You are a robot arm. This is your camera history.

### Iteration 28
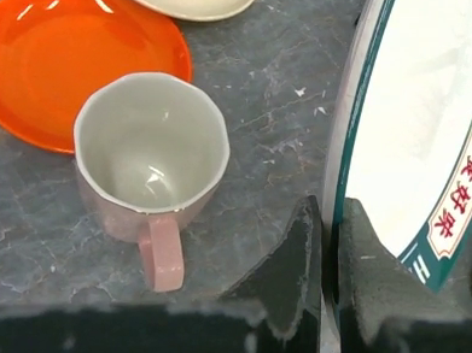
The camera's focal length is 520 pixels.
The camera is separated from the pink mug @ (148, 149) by 36.3 cm.

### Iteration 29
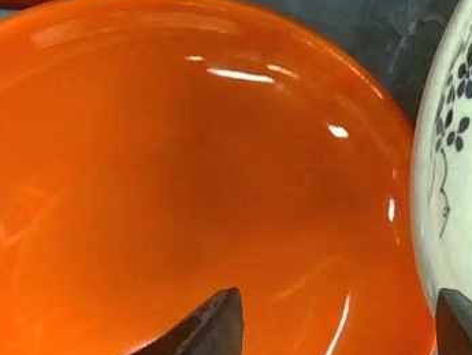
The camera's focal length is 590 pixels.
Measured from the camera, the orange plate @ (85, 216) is 15.3 cm away.
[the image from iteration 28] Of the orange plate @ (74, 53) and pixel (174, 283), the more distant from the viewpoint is the orange plate @ (74, 53).
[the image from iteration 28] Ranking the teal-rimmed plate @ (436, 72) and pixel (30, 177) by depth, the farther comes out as pixel (30, 177).
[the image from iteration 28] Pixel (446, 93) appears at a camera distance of 22.0 cm.
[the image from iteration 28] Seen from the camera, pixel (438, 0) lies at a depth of 18.1 cm.
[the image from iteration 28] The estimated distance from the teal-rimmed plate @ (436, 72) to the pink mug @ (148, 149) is 21.2 cm.
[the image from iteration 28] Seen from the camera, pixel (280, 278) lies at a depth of 9.0 cm.
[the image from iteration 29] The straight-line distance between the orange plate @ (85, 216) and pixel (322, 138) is 6.2 cm.
